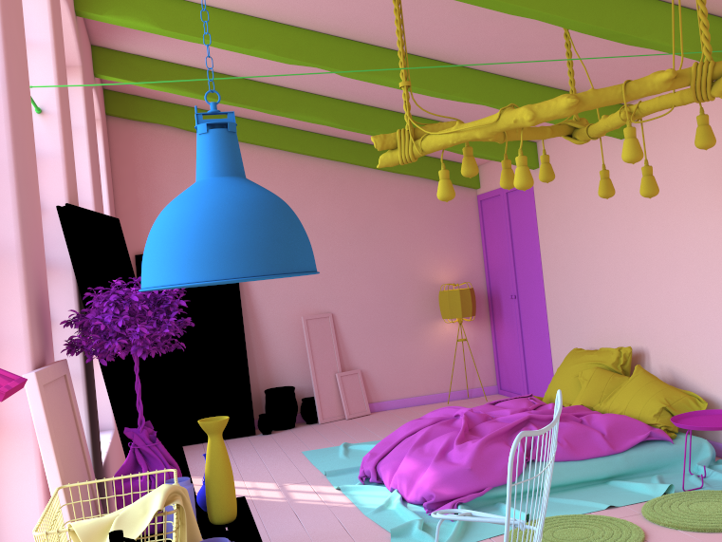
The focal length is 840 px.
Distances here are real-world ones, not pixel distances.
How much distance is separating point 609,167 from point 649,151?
0.66 m

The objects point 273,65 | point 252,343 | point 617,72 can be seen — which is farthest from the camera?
point 252,343

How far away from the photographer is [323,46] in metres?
6.66

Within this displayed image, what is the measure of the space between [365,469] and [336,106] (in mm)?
3707

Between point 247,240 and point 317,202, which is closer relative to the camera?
point 247,240

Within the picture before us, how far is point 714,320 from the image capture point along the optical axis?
6.39 metres

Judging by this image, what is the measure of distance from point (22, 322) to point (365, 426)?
6966 mm

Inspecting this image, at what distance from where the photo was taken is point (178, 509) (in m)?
2.24

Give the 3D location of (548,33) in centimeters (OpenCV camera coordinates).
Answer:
(134, -169, 592)

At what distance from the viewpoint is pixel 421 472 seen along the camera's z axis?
20.5ft

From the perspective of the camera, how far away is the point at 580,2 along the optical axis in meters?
4.97

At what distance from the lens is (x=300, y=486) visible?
7.03 metres

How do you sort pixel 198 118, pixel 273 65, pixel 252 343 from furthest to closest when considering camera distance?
1. pixel 252 343
2. pixel 273 65
3. pixel 198 118

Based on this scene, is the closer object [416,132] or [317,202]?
[416,132]

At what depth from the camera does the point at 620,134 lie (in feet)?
23.7

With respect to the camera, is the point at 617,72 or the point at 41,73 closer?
the point at 41,73

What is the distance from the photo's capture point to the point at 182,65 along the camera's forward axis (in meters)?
8.19

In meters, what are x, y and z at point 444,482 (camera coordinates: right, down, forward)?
(0.58, 1.47, 5.87)

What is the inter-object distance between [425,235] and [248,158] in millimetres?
2420

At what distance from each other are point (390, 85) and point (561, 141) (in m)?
2.42

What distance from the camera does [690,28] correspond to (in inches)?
202

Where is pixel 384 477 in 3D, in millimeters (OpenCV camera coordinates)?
(188, 1618, 6627)

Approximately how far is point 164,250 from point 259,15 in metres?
4.61
